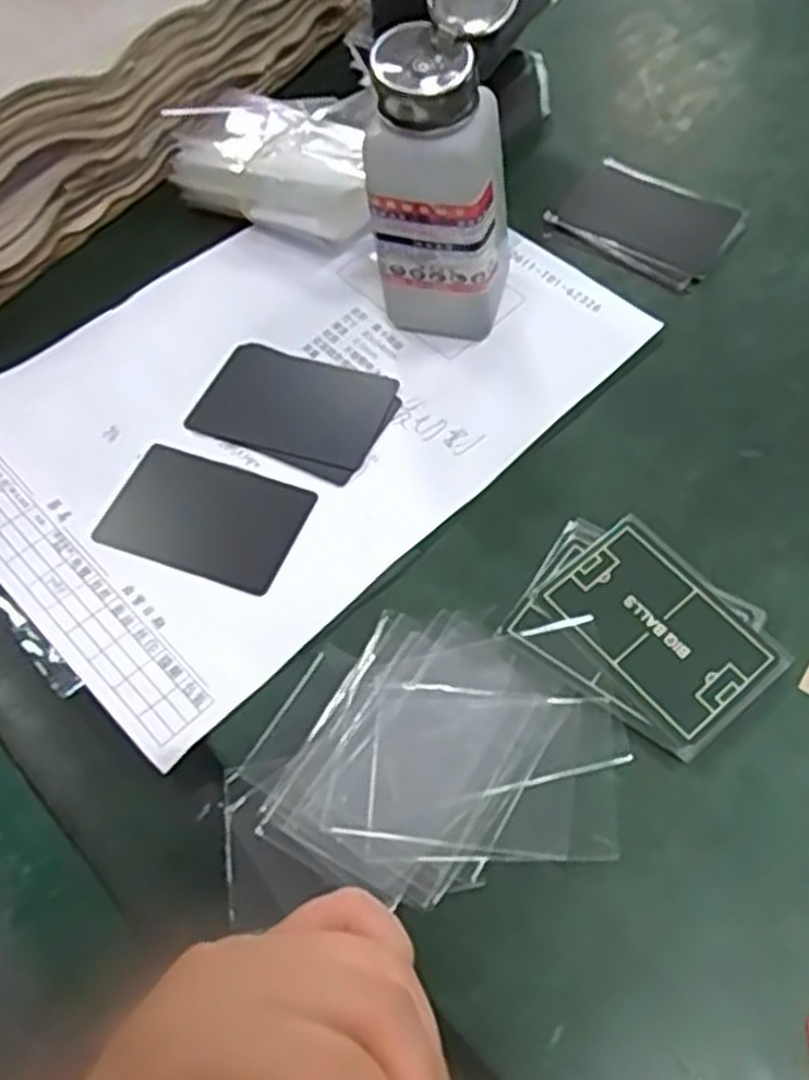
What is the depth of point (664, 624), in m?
0.34
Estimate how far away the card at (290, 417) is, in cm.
40.9
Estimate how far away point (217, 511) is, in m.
0.38
